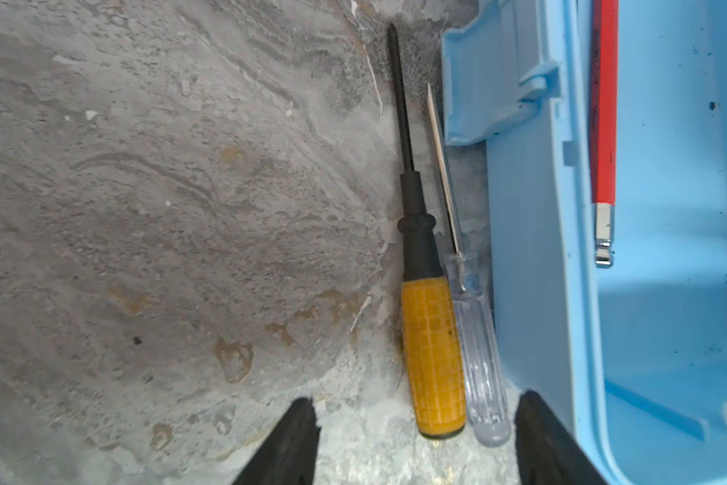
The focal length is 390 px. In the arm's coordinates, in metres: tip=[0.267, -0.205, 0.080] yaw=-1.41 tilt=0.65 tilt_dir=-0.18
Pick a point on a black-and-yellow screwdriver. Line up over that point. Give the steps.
Black-and-yellow screwdriver: at (432, 348)
Where the gripper would land: (369, 350)
Error right in the picture ≈ 0.021 m
Error up in the picture ≈ 0.004 m
Picture right, in the arm's axes = (cos(yaw), sin(yaw)) = (cos(-1.41), sin(-1.41)) = (0.160, -0.987)
Picture up, in the arm's axes = (-sin(yaw), cos(yaw)) = (0.987, 0.160)
Move = error right * picture right + error up * picture up = 0.021 * (0.160, -0.987) + 0.004 * (0.987, 0.160) = (0.007, -0.020) m
Target = tip + move = (0.267, -0.205) + (0.007, -0.020) = (0.274, -0.225) m
Length of the move = sqrt(0.007^2 + (-0.020)^2) = 0.021 m
Lined up before moving (within 0.02 m)? 0.021 >= 0.02, so no
